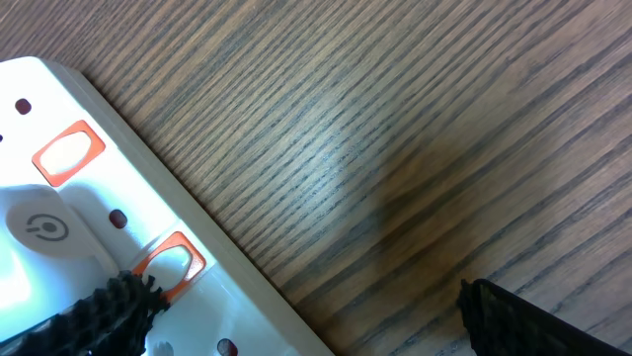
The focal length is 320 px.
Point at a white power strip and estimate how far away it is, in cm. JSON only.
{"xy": [73, 149], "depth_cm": 11.2}
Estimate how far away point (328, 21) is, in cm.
11.7
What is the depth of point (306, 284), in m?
0.119
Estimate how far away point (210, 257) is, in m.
0.106
